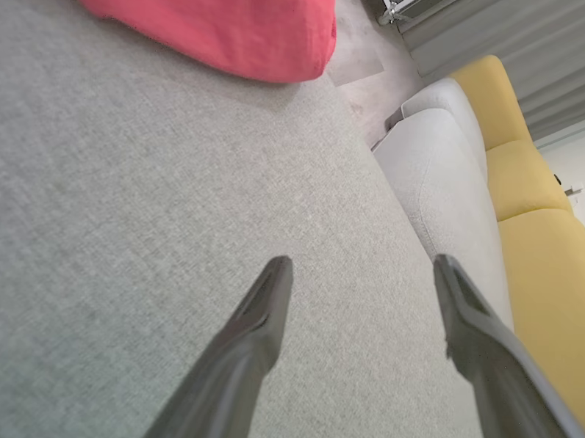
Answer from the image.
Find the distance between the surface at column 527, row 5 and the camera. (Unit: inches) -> From the viewpoint of this photo, the surface at column 527, row 5 is 107.7in away.
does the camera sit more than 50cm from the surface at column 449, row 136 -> Yes
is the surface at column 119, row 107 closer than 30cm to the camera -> Yes
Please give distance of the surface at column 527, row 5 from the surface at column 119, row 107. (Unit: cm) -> The surface at column 527, row 5 and the surface at column 119, row 107 are 371.2cm apart.
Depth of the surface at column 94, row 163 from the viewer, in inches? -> The surface at column 94, row 163 has a depth from the camera of 5.8in.
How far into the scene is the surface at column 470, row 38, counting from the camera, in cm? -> The surface at column 470, row 38 appears at a camera distance of 301.4cm.
